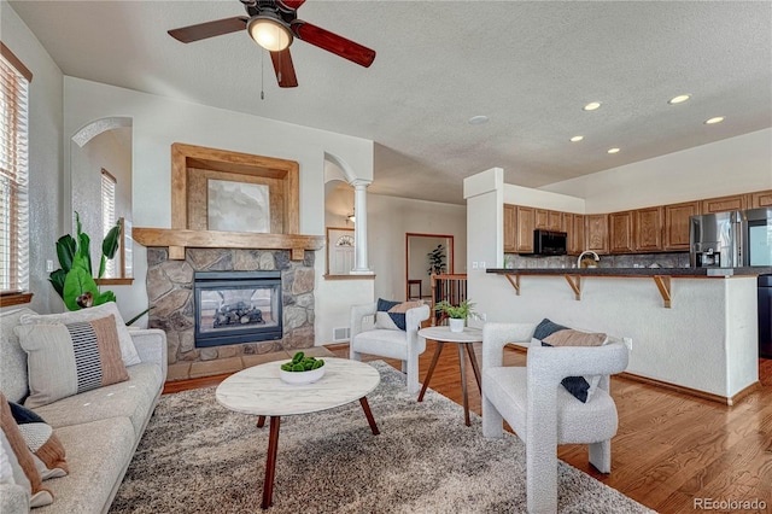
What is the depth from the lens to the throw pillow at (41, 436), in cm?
110.6
